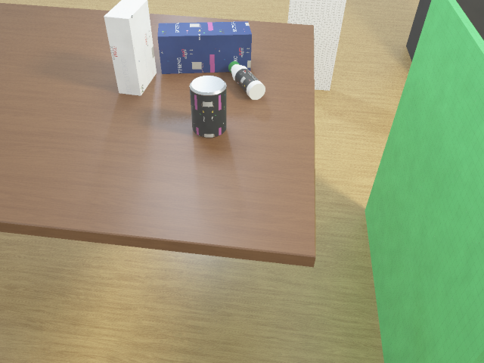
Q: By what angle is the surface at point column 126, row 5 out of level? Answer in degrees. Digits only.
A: 0
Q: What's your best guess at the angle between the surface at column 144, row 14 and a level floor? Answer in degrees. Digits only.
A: 90
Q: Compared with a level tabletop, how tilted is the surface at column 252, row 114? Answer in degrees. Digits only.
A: 0
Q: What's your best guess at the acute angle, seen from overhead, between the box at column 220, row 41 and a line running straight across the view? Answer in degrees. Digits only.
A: 6
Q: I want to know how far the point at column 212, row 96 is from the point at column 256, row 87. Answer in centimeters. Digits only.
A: 20
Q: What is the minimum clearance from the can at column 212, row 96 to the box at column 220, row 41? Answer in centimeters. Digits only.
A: 21
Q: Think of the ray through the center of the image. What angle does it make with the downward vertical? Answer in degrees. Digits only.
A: 47
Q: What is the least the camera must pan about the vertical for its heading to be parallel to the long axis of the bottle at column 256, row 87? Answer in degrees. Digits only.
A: 27
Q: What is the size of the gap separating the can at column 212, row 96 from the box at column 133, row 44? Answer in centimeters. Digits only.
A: 18
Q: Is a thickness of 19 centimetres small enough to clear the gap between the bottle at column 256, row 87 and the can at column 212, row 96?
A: No
